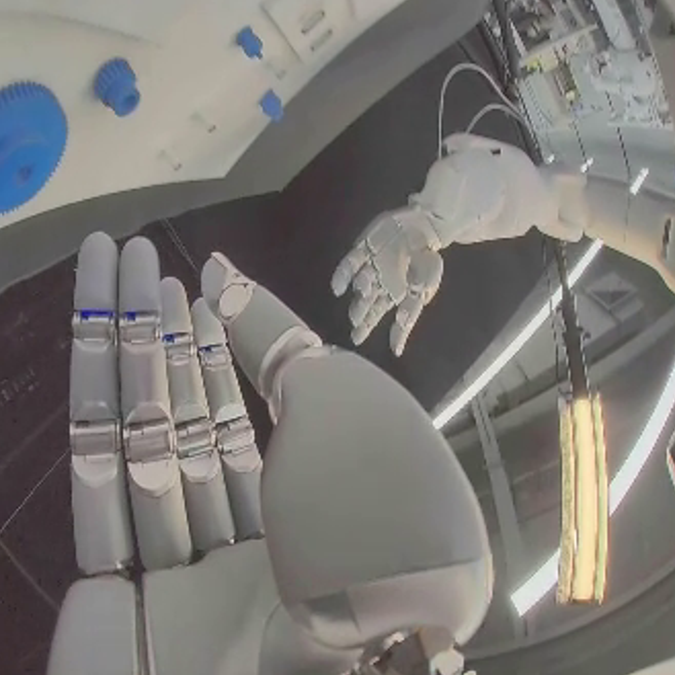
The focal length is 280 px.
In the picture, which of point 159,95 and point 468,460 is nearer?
point 159,95

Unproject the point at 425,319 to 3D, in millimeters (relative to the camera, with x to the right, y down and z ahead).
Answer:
(387, -68, 1198)

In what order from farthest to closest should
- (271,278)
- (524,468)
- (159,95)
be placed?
(524,468)
(271,278)
(159,95)

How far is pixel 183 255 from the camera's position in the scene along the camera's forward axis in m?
0.885

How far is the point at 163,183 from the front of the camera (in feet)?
0.771

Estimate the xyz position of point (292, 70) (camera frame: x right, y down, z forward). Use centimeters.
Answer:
(-3.7, -22.9, 24.6)

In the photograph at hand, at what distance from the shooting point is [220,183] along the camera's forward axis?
36.5 cm

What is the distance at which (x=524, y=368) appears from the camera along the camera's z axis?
3047mm

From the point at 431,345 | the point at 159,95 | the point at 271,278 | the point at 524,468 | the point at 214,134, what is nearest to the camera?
the point at 159,95

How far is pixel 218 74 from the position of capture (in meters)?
0.170

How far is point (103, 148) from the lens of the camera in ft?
0.420

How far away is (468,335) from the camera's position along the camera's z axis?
4.271 ft

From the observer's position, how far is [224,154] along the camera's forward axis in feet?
0.987

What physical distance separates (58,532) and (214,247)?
0.844 metres

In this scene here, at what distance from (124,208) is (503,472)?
9.372ft

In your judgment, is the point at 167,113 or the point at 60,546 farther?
the point at 60,546

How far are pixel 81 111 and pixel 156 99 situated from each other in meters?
0.059

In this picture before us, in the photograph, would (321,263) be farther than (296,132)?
Yes

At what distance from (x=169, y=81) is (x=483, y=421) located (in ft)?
10.483

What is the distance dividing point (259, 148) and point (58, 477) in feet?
2.272

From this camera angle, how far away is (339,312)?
1087 mm

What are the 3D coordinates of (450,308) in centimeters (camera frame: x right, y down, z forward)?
(51.7, -11.0, 123.1)

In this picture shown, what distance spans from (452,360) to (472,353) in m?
0.127
